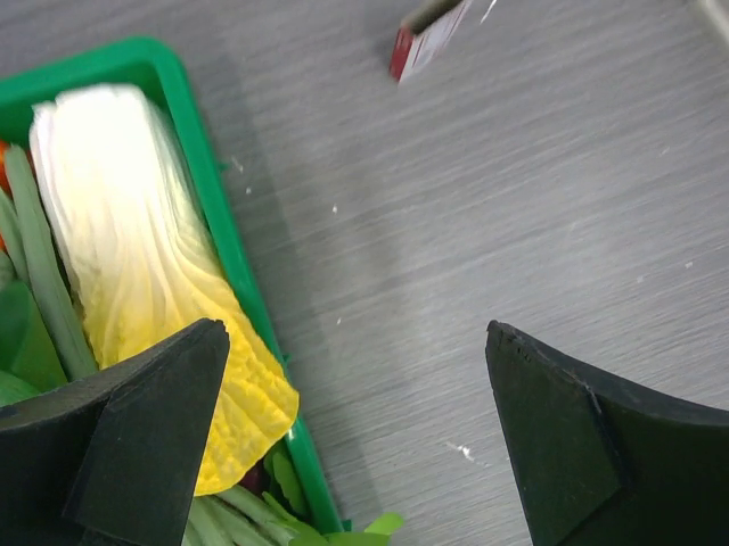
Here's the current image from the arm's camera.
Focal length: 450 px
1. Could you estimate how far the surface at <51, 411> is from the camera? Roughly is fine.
The depth is 7 cm.
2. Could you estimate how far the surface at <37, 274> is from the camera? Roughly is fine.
The depth is 20 cm.
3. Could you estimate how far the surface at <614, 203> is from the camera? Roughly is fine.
The depth is 29 cm.
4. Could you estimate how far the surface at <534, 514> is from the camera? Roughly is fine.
The depth is 11 cm.
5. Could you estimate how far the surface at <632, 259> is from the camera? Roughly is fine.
The depth is 30 cm.
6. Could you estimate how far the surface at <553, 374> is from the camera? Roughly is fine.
The depth is 10 cm.
